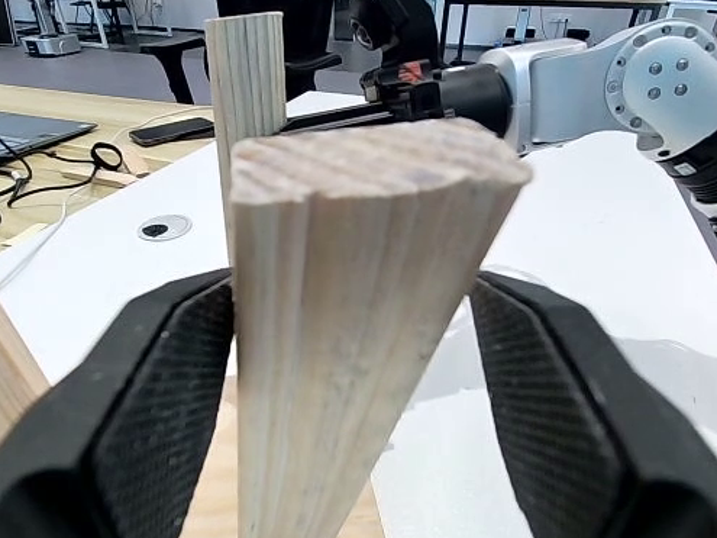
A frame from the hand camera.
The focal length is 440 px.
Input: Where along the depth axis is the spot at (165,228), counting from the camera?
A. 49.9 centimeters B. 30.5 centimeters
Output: A
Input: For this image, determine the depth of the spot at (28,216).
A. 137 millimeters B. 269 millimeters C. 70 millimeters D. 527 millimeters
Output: D
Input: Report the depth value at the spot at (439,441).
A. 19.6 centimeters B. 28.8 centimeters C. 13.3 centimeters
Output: B
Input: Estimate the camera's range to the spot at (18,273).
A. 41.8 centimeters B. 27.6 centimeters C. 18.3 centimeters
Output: A
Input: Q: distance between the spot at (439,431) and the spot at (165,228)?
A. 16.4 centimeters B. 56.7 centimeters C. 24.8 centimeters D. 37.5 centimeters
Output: D
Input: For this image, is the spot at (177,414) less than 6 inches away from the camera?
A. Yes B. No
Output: A
